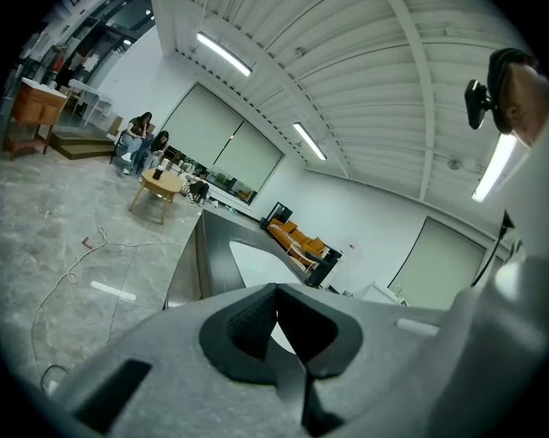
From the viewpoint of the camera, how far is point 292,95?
1.859 meters

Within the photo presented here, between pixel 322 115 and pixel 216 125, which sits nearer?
pixel 322 115

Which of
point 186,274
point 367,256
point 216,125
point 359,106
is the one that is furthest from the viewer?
point 216,125

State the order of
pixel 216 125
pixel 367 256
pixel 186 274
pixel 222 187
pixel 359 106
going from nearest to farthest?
pixel 186 274 → pixel 359 106 → pixel 367 256 → pixel 216 125 → pixel 222 187

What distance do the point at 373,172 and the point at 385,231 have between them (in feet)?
4.736

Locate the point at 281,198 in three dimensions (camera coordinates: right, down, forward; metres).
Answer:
(0.267, -0.774, 5.030)

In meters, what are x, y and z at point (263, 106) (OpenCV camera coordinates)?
(-0.287, -2.967, 2.919)

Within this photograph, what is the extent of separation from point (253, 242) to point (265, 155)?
14.221ft

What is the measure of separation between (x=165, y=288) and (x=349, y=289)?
10.561 feet

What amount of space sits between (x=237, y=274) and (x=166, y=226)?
1.795m

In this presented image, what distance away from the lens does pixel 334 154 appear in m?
2.858

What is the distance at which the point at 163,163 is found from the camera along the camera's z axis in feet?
5.524

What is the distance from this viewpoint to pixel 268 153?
430.3cm

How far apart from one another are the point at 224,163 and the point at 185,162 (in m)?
1.150

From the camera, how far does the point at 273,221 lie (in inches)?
168.45

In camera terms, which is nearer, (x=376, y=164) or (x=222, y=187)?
(x=376, y=164)

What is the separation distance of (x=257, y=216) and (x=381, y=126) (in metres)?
4.288

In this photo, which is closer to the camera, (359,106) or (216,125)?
(359,106)

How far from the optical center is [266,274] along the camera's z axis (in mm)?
522

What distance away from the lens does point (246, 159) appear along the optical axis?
13.316 ft

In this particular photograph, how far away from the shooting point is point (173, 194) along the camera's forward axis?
1409 mm

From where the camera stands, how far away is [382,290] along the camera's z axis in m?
1.758

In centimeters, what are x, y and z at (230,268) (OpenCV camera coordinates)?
(-11.6, 13.0, 33.1)
